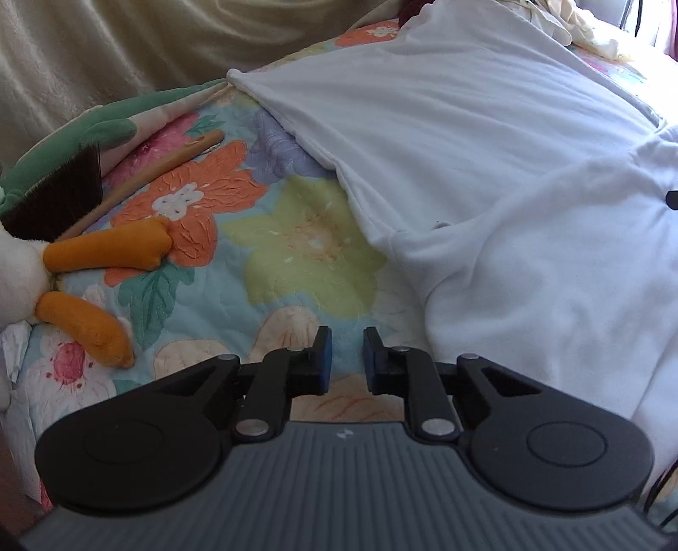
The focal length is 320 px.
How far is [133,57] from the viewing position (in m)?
0.475

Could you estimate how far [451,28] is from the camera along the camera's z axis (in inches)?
15.22

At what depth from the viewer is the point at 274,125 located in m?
0.290

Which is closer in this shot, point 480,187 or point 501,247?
point 501,247

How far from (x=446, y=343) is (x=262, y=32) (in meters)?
0.727

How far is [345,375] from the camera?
0.509 ft

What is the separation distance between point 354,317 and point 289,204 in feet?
0.379

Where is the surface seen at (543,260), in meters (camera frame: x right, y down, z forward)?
(0.125, -0.001, 0.170)

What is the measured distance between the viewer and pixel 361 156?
24.6 centimetres

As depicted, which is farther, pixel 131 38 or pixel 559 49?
pixel 131 38

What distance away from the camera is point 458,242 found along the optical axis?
15.9cm

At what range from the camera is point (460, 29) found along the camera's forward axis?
38.5cm

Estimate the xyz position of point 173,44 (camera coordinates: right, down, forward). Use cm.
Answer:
(-37.7, -48.5, 50.3)

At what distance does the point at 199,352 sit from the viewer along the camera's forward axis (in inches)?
7.21

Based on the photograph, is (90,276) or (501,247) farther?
(90,276)

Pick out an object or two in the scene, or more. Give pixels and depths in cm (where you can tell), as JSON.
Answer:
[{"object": "dark brush", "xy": [59, 198]}, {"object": "floral quilt", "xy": [304, 254], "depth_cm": 21.0}, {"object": "white shirt", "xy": [487, 177], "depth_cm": 22.1}, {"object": "wooden stick", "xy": [170, 165], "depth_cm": 30.7}]

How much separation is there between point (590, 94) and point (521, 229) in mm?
315

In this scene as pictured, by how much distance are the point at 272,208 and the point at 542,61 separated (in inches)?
17.69
